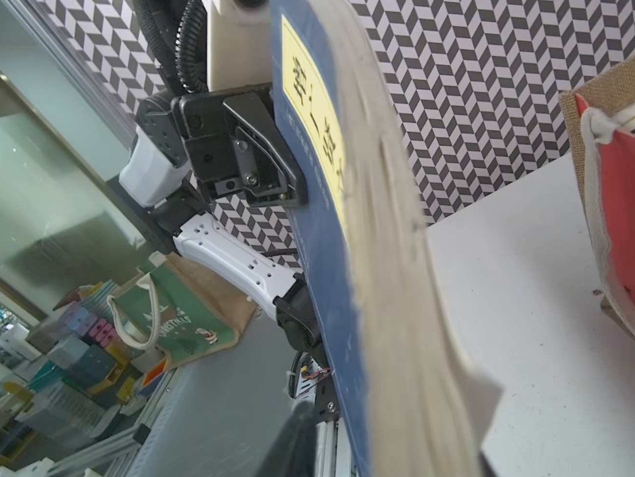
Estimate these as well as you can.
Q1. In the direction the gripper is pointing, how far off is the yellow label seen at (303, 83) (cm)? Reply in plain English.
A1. Depth-wise, along the approach, the yellow label seen at (303, 83) lies in front of the fingers by 5.6 centimeters.

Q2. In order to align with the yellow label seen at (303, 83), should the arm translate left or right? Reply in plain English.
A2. With the gripper as reference, the yellow label seen at (303, 83) sits to the left.

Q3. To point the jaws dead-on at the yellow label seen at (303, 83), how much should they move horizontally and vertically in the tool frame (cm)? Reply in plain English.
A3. The alignment correction needed for the yellow label seen at (303, 83) in the gripper's own frame is 1.5 centimeters left and 8.0 centimeters up.

